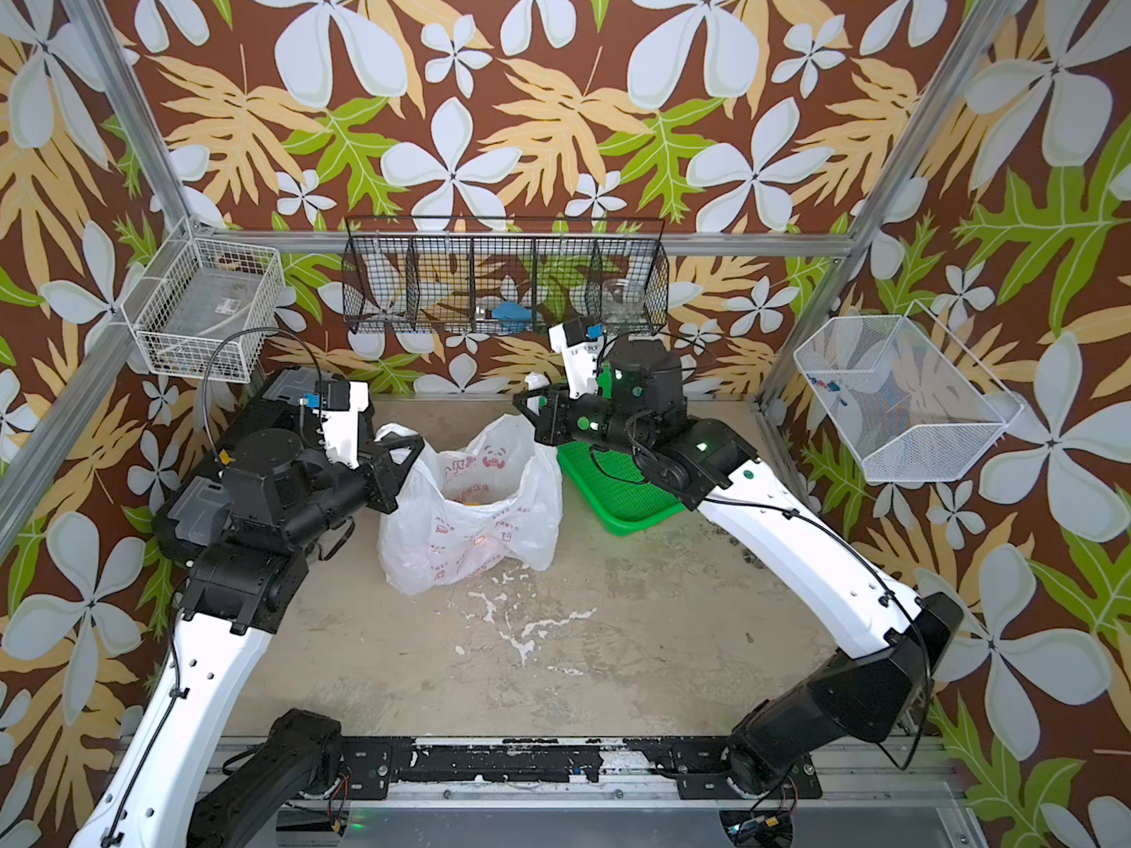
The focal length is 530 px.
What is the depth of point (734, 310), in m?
1.09
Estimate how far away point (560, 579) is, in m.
0.95
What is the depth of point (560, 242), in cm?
93.4
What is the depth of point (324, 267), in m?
1.01
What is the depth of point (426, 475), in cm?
65.4
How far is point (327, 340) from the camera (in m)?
1.15
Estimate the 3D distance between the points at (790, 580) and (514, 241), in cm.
70.9
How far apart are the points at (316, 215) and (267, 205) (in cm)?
8.1
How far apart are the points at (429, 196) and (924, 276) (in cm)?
80.1
